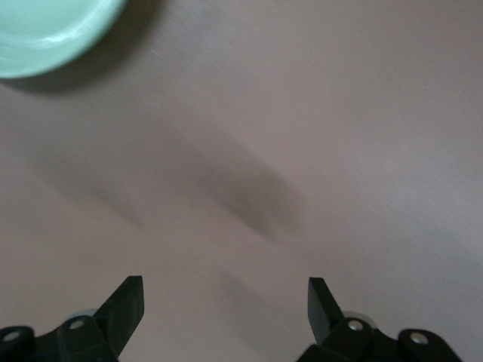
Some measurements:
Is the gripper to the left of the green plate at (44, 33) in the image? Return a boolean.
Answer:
false
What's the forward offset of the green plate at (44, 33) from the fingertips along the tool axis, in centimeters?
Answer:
4.4 cm
